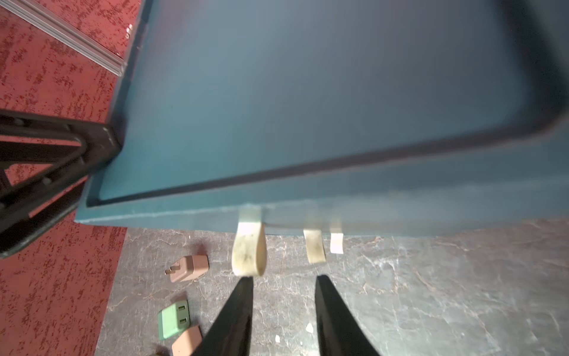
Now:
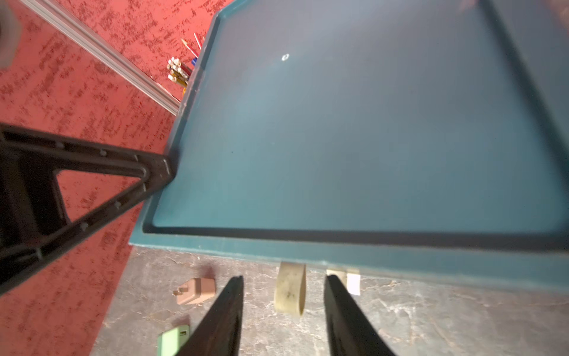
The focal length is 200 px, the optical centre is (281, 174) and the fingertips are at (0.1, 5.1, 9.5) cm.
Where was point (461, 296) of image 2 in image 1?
[442, 244]
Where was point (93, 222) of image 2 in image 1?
[13, 202]
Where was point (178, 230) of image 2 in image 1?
[121, 199]
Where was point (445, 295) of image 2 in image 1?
[427, 245]
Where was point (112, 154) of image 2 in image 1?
[32, 123]
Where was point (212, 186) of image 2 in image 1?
[158, 145]
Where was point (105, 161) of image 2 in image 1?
[26, 133]
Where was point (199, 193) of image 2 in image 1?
[144, 156]
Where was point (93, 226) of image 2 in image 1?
[14, 206]
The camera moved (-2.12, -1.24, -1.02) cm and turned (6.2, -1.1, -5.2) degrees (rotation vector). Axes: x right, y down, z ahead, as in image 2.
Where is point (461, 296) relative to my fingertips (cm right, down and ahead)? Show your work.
In image 1: (442, 244)
Lens distortion: small
Corrected for the turn = (442, 244) rotated by (-6.2, 1.1, 5.2) degrees = (448, 287)
Shift in x = 448 - 461 = -13 px
Pixels from centre = 448 - 281 = 167 px
Depth = (focal length * move right - pixels from centre * move ahead) / shift = (200 * (-2.12) - 167 * (-1.02)) / (-13) = (-424 - (-170.34)) / (-13) = -253.66 / (-13) = 19.5 cm
Right of the camera ≈ 17.7 cm
Down from the camera ≈ 11.1 cm
Offset = (right, down, depth) - fingertips = (17.7, 11.1, 19.5) - (0.1, 5.1, 9.5) = (17.6, 6.0, 10.0) cm
Between the fingers? no
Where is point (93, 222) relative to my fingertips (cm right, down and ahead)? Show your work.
In image 1: (13, 202)
Lens distortion: small
Corrected for the turn = (13, 202) rotated by (-6.2, 1.1, 5.2) degrees = (17, 199)
Shift in x = 17 - 93 = -76 px
Pixels from centre = 17 - 281 = -264 px
Depth = (focal length * move right - pixels from centre * move ahead) / shift = (200 * (-2.12) - (-264) * (-1.02)) / (-76) = (-424 - 269.28) / (-76) = -693.28 / (-76) = 9.1 cm
Right of the camera = (x - centre x) * depth / focal length = (93 - 281) * 9.1 / 200 = -8.6 cm
Down from the camera = (y - centre y) * depth / focal length = (222 - 174) * 9.1 / 200 = 2.2 cm
Offset = (right, down, depth) - fingertips = (-8.6, 2.2, 9.1) - (0.1, 5.1, 9.5) = (-8.7, -2.9, -0.4) cm
Between the fingers? no
